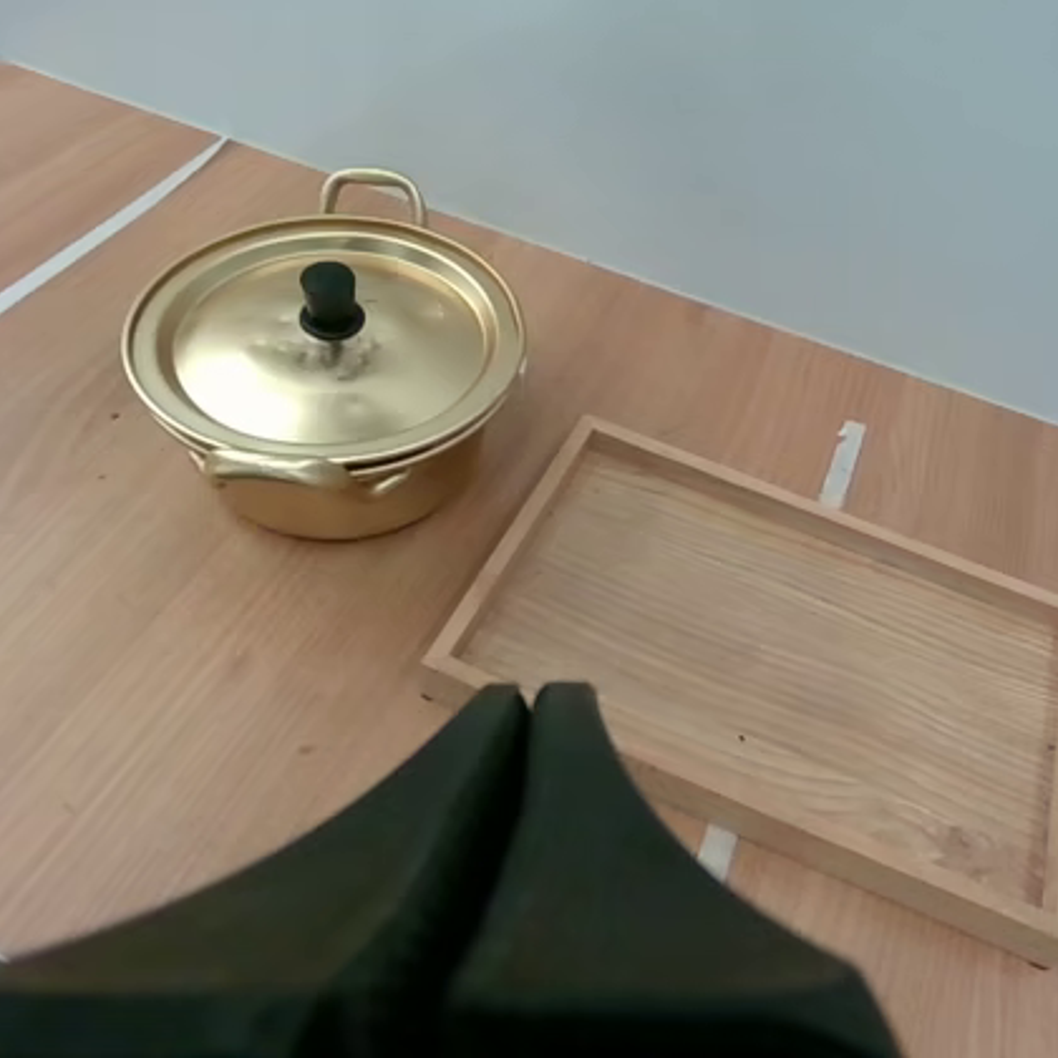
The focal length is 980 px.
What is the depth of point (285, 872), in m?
0.068
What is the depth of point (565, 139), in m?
0.558
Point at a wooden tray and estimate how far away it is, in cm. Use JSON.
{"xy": [850, 693], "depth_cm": 41.5}
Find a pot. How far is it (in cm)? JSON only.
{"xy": [328, 358], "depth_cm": 41.4}
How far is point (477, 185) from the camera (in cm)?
60.2
